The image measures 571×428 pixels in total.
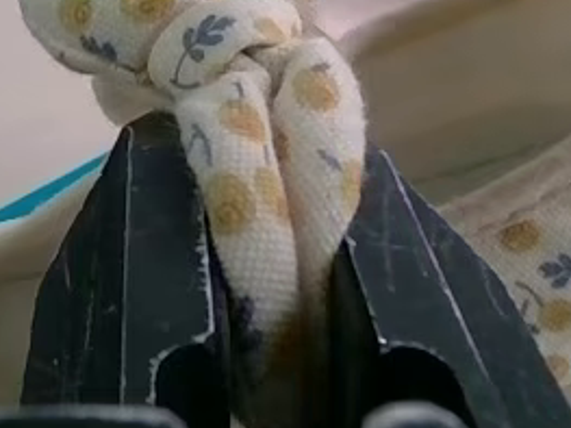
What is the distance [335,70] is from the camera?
0.271 feet

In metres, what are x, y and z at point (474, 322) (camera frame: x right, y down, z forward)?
(0.014, 0.008, 0.069)

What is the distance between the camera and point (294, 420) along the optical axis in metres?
0.074

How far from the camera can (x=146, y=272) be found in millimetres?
66

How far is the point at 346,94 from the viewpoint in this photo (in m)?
0.081

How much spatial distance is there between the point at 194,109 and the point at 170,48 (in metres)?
0.011

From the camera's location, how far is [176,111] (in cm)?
8.1

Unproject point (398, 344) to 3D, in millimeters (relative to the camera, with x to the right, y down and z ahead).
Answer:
(8, 9, 65)

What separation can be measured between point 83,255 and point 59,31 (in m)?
0.041

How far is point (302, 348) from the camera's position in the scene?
73mm

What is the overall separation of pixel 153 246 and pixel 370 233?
18 millimetres

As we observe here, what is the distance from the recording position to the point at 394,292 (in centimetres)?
6.8

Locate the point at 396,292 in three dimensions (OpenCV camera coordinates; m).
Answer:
(0.008, 0.006, 0.068)

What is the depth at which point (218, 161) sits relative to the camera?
0.074 m

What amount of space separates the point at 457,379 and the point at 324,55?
34 mm

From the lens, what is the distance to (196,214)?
0.072m
